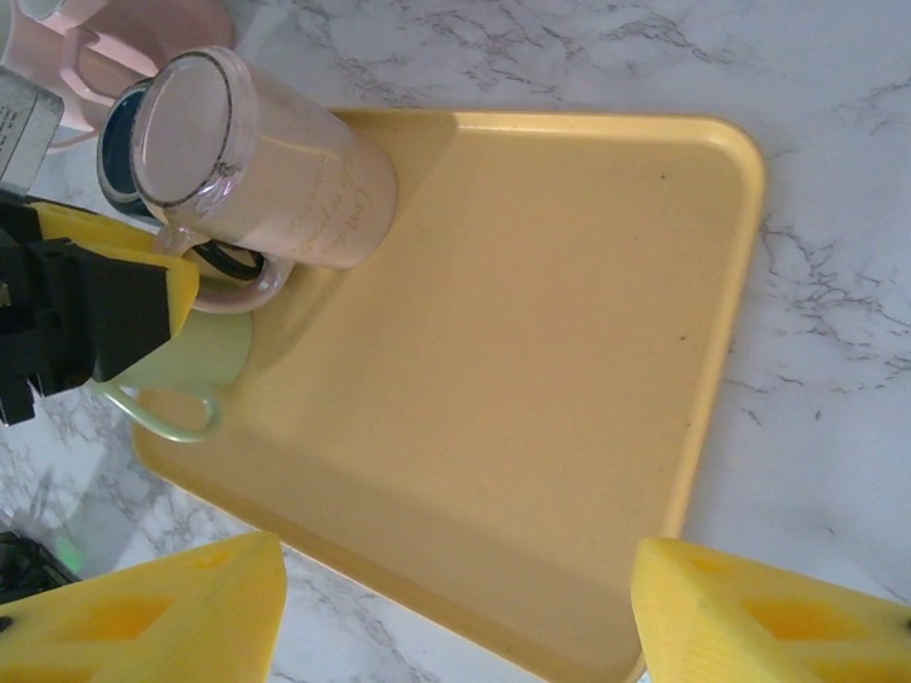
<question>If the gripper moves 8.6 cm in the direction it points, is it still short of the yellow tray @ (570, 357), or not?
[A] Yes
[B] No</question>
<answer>[A] Yes</answer>
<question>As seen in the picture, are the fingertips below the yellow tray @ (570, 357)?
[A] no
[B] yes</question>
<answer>[B] yes</answer>
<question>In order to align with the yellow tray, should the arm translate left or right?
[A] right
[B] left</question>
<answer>[A] right</answer>
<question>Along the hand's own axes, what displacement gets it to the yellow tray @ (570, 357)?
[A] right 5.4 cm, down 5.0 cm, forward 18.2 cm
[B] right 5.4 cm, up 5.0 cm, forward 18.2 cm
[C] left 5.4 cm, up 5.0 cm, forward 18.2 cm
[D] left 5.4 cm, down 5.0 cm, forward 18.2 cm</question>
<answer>[A] right 5.4 cm, down 5.0 cm, forward 18.2 cm</answer>
